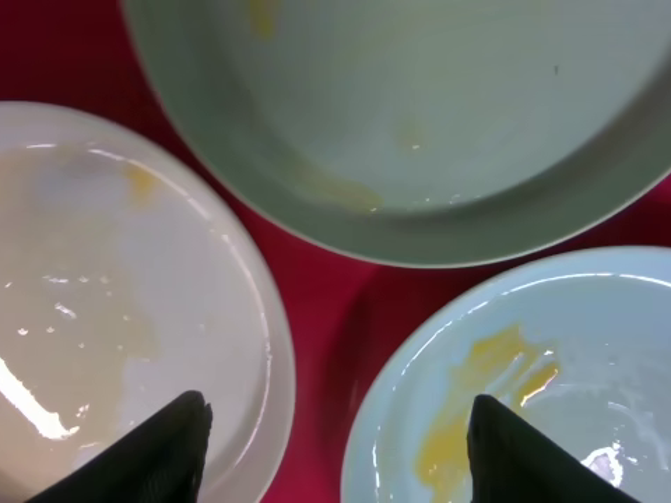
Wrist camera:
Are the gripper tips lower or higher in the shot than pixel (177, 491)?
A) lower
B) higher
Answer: B
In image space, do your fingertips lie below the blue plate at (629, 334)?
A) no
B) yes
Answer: B
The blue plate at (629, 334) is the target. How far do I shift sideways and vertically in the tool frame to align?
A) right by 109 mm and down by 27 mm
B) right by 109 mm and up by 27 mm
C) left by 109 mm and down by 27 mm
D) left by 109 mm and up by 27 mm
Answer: A
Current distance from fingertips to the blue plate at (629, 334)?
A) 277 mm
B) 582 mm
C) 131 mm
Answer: C
